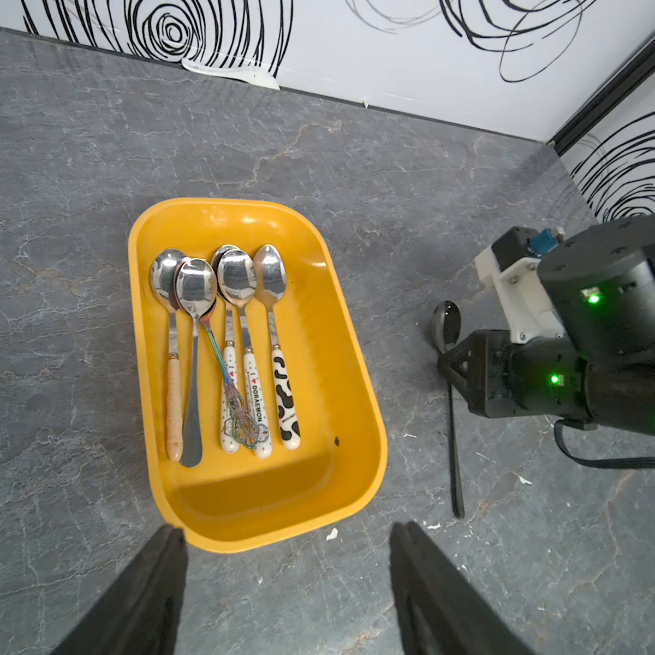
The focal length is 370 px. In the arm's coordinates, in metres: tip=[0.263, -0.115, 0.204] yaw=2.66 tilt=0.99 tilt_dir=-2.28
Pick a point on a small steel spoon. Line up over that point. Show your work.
Small steel spoon: at (270, 267)
Where the gripper would land: (208, 538)
Gap right in the image ≈ 0.043 m
Gap up in the image ≈ 0.215 m
Image right, in the arm's axes = (cos(yaw), sin(yaw)) = (cos(2.66), sin(2.66)) = (-0.886, 0.463)
Image up, in the arm's axes = (-sin(yaw), cos(yaw)) = (-0.463, -0.886)
Move = gap right × image right + gap up × image up = 0.043 × (-0.886, 0.463) + 0.215 × (-0.463, -0.886) = (-0.138, -0.171) m
New position = tip + move = (0.263, -0.115) + (-0.138, -0.171) = (0.125, -0.286) m
Length of the move = √((-0.138)² + (-0.171)²) = 0.220 m
Lined up before moving (within 0.02 m)? 0.220 ≥ 0.02, so no
